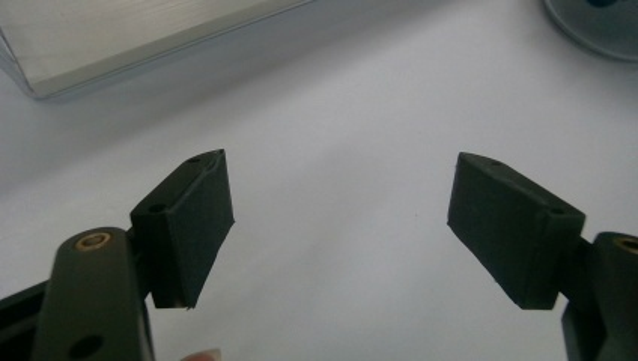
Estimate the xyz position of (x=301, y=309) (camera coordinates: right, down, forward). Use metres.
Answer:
(-0.008, 0.061, 0.155)

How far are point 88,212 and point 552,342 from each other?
244 millimetres

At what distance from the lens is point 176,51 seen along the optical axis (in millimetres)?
204

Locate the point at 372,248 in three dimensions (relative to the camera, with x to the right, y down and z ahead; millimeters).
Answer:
(28, 36, 174)

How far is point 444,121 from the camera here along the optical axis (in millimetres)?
219

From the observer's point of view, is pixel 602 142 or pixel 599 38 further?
pixel 599 38

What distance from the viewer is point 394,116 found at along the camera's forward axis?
214 mm

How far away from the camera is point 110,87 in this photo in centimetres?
18.7

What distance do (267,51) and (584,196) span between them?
23.0cm

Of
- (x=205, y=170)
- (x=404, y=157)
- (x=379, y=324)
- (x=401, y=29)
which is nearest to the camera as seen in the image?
(x=205, y=170)

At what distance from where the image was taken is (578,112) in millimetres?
242

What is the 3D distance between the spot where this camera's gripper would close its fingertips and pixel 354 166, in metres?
0.09

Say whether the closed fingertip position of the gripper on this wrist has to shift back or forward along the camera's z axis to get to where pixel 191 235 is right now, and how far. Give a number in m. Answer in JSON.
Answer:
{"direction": "back", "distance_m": 0.027}

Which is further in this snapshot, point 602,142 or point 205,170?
point 602,142

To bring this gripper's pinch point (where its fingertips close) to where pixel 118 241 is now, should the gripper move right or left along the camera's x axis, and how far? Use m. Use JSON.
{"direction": "left", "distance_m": 0.048}

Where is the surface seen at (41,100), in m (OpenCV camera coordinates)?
(-0.152, -0.044, 0.177)

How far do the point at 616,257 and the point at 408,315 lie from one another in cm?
11.1

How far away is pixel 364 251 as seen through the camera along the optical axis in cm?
17.2

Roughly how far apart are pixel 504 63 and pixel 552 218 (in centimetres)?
22.5

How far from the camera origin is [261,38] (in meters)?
0.22

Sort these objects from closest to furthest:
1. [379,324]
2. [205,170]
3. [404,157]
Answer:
[205,170] → [379,324] → [404,157]

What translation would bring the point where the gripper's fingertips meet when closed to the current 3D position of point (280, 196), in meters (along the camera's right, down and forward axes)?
(-0.026, 0.013, 0.070)

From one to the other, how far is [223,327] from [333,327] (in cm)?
5.1

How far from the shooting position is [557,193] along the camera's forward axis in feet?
0.69

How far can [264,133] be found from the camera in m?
0.19

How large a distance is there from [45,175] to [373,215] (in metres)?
0.17

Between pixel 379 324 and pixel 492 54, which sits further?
pixel 492 54
